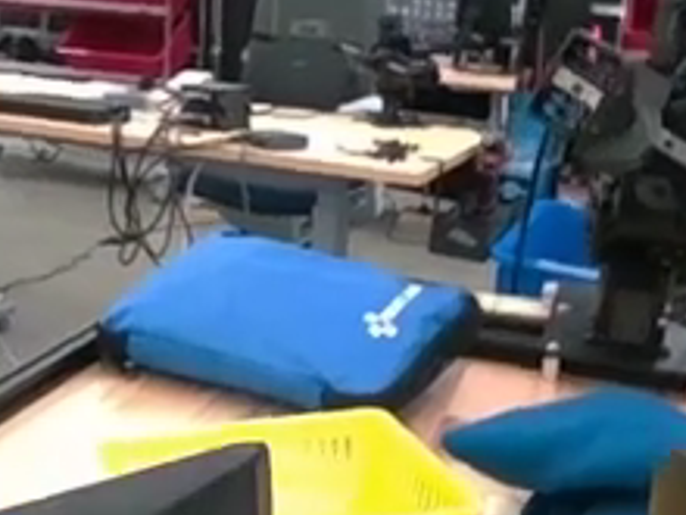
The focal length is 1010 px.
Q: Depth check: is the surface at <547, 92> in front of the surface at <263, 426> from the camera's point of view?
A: Nope.
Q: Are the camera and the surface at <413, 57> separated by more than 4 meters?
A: Nope.
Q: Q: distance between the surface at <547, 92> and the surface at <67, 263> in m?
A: 3.17
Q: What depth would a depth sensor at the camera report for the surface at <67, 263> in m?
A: 3.57
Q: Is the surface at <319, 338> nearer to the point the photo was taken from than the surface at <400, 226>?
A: Yep.
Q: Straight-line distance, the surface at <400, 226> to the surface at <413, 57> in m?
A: 0.61
